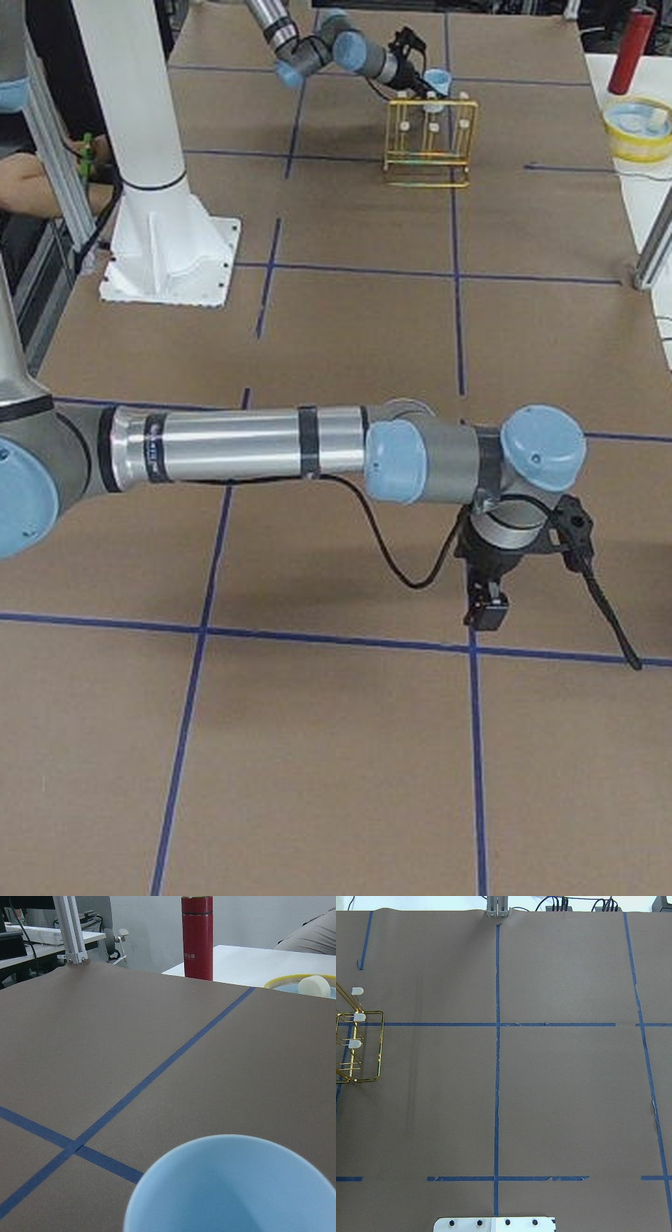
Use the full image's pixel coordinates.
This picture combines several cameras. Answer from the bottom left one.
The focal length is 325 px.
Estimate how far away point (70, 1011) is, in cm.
49.2
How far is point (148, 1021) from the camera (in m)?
0.454
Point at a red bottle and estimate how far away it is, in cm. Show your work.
Location: (198, 936)
Endpoints: (183, 938), (213, 938)
Apparent size = 213 - 183 = 30 px
Actual size ≈ 6.2 cm
Distance from the camera = focal length × actual size / apparent size = 325 × 6.2 / 30 = 67.2 cm
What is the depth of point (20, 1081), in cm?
33.9
